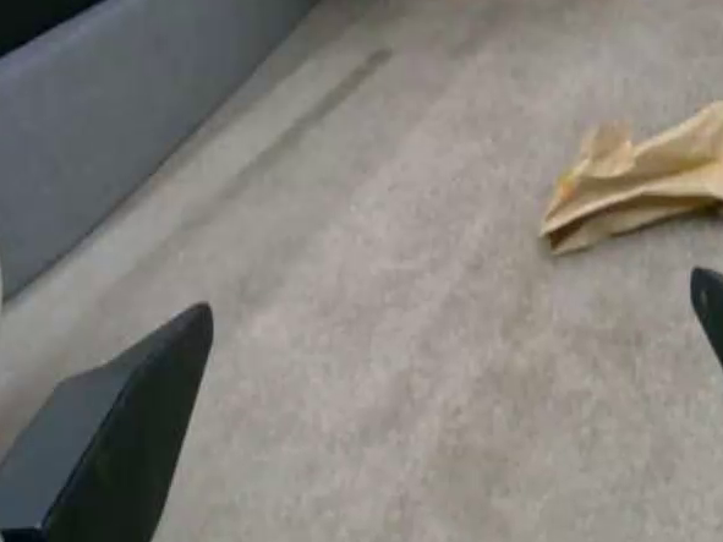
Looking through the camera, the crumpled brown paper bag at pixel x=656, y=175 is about 0.499 meters away.
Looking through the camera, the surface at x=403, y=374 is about 0.485 meters away.
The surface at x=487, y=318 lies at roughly 0.500 meters from the camera.
